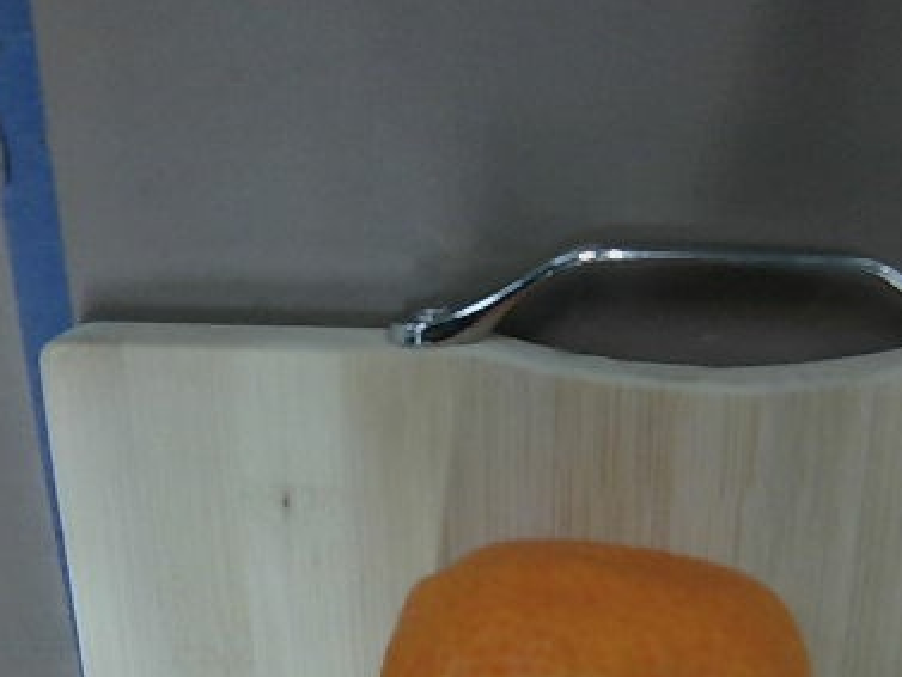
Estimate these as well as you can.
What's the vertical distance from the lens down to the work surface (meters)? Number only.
0.207
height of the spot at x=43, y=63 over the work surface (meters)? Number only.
0.000
